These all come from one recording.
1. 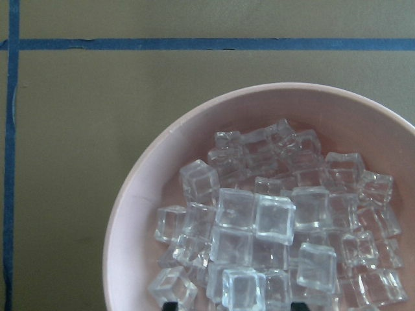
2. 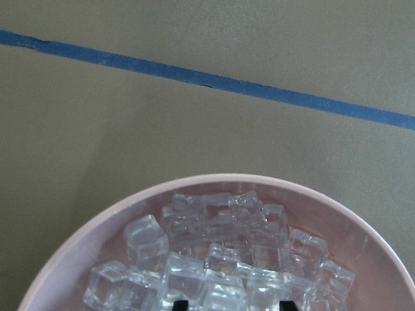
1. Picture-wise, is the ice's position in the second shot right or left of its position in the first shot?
left
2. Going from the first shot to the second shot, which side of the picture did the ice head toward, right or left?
left
